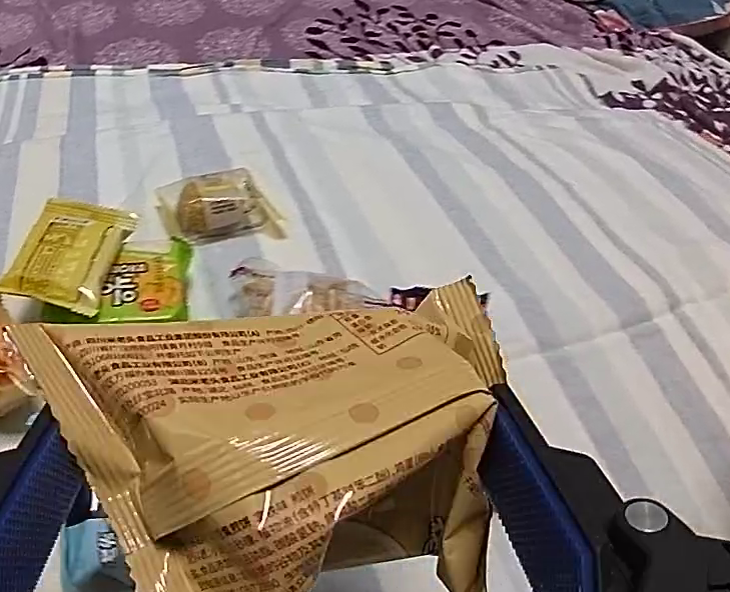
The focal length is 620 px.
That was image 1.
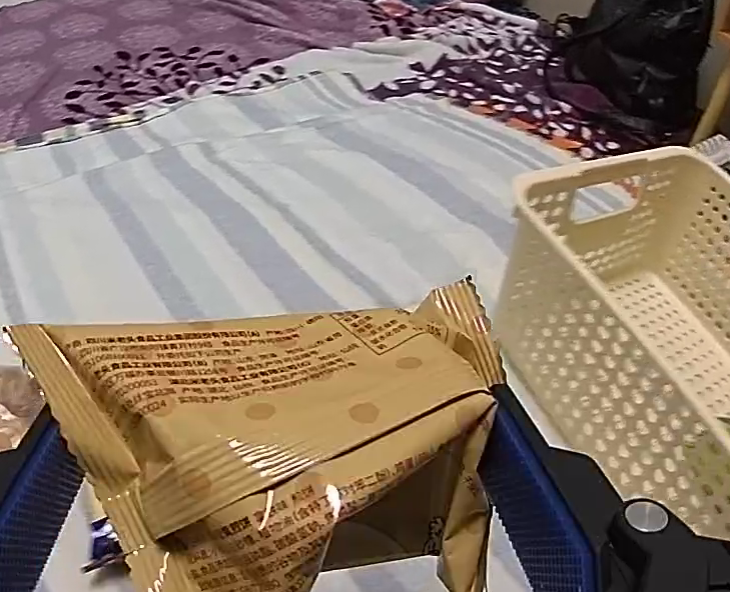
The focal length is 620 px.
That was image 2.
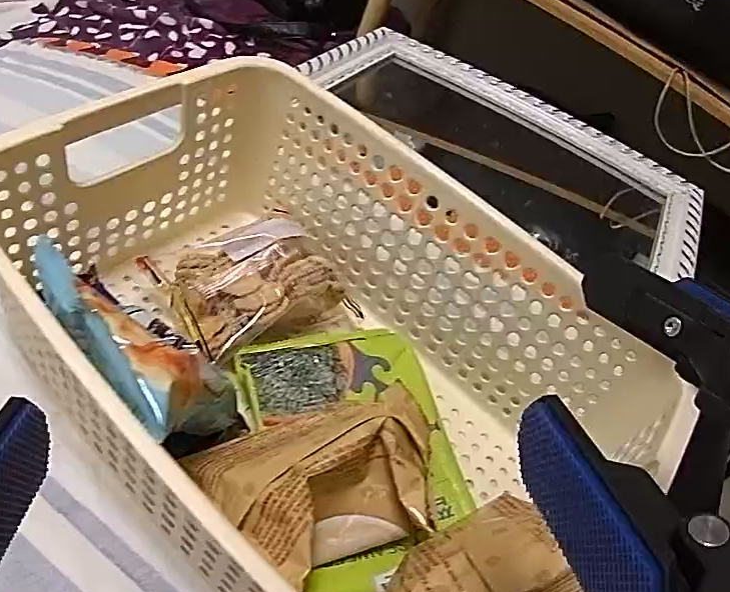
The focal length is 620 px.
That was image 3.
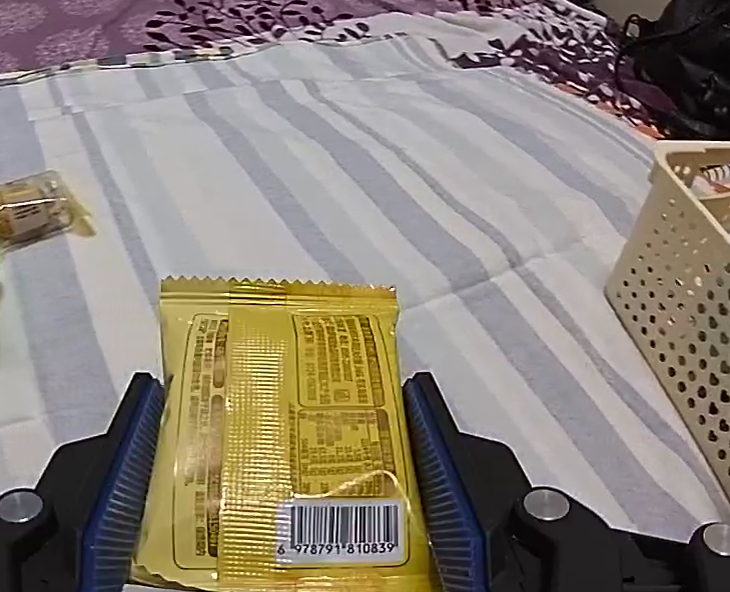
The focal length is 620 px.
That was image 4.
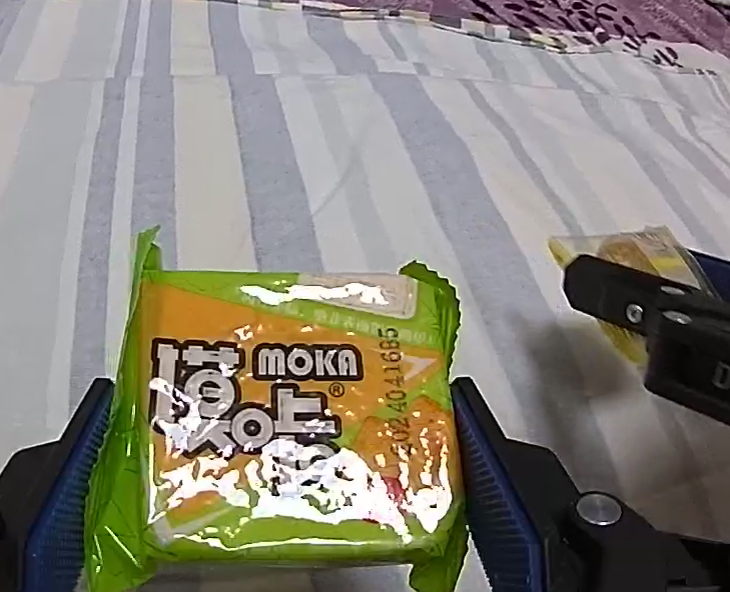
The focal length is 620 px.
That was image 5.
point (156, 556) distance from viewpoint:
0.088 m
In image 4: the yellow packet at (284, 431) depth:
0.109 m
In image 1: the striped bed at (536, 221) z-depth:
0.414 m
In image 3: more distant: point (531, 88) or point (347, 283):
point (531, 88)
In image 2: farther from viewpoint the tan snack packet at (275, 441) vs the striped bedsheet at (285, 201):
the striped bedsheet
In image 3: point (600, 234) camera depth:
0.504 m
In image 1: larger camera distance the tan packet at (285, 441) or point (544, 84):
point (544, 84)
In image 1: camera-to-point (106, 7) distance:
0.689 m
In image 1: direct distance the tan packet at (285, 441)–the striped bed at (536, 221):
0.352 m
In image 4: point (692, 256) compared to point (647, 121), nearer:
point (692, 256)
